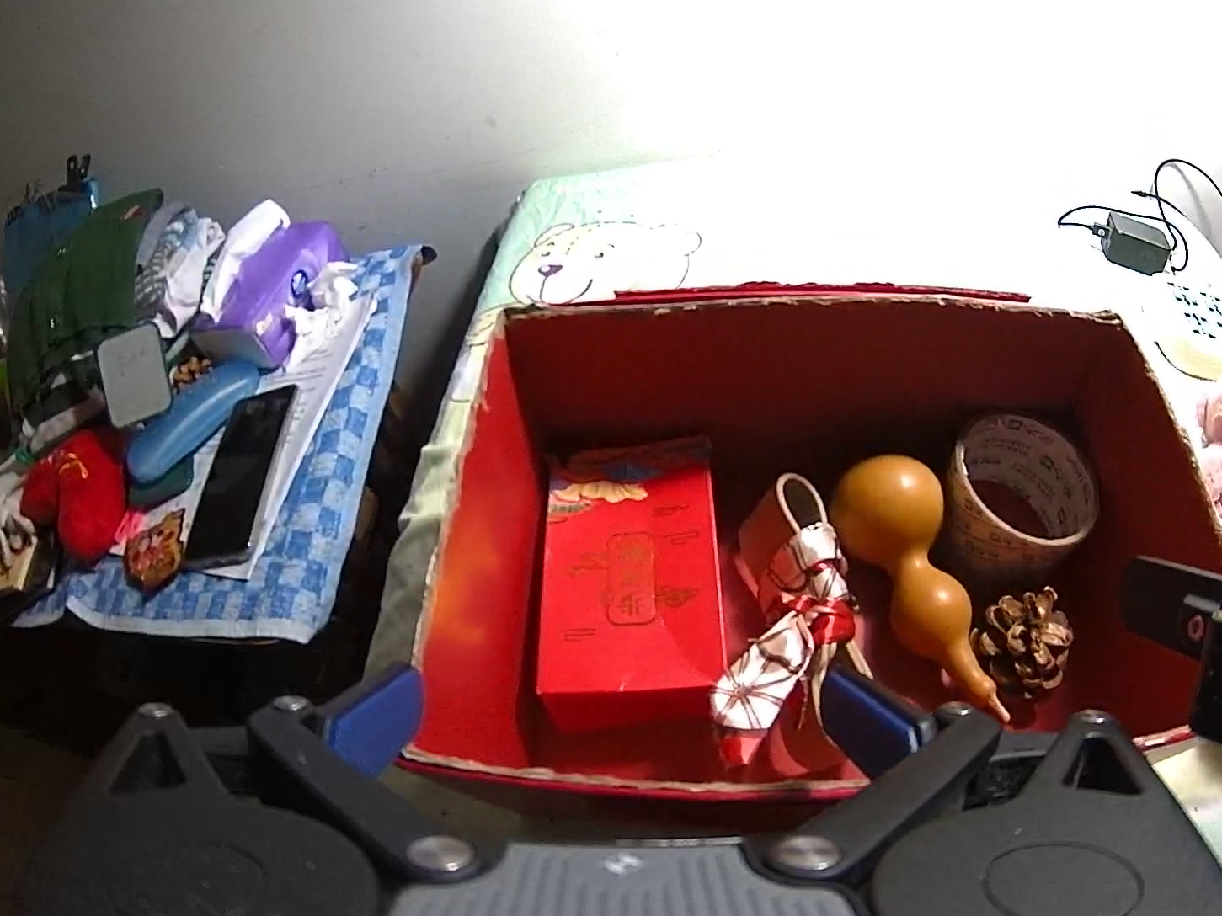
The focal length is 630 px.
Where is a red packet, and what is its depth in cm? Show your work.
Pixel: (629, 582)
Edges: (541, 592), (717, 577)
Size in the image = sqrt((717 - 541)**2 + (592 - 577)**2) = 177 px
Physical size ~ 7.7 cm
Depth = focal length * physical size / size in the image = 630 * 7.7 / 177 = 27.4 cm
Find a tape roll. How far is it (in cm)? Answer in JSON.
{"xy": [1021, 497], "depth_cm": 31.3}
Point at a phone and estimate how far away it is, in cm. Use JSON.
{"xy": [242, 472], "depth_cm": 42.2}
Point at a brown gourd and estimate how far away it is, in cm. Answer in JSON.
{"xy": [911, 565], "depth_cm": 27.0}
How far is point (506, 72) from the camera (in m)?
0.477
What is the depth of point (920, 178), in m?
0.504
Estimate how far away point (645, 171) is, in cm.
55.5
